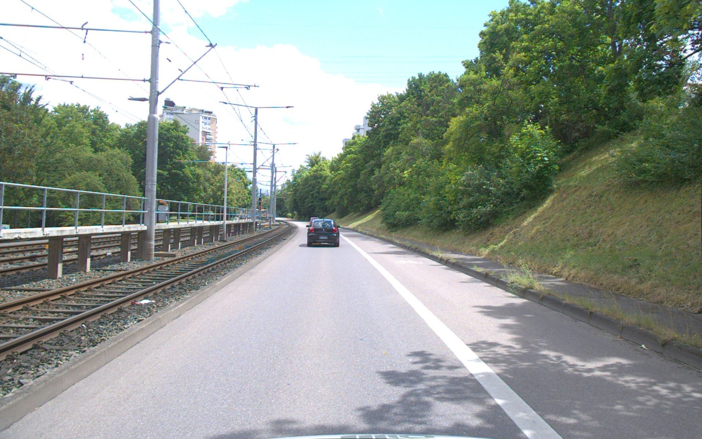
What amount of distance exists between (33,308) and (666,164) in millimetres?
14355

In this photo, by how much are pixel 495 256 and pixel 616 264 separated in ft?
26.1

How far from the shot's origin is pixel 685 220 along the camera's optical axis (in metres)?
12.7

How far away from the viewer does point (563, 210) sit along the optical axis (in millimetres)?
20318

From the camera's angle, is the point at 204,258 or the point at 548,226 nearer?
the point at 548,226

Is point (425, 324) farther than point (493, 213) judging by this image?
No

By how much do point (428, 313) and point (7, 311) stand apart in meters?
6.52

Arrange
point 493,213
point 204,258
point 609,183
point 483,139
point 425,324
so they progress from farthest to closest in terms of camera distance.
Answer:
point 483,139
point 493,213
point 204,258
point 609,183
point 425,324

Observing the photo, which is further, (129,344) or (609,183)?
(609,183)

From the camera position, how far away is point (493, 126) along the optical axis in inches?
1105

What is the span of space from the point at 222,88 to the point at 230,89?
309mm

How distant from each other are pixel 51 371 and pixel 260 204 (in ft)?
190

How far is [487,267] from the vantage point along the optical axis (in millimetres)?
16610

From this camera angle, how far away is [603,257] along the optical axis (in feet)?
43.4

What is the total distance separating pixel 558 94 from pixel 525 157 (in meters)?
9.76

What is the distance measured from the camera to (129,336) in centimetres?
692

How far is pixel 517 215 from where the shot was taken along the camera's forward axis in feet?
79.3

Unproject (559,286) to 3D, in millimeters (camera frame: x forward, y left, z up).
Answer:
(11997, -4131, -1376)

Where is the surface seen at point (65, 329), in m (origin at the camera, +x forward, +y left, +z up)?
(7.77, 3.83, -1.42)

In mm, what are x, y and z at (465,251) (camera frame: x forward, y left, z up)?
(24064, -4426, -1394)

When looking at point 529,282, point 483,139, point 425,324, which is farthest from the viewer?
point 483,139

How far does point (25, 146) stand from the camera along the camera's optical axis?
30833 mm

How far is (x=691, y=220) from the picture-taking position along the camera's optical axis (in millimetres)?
12470
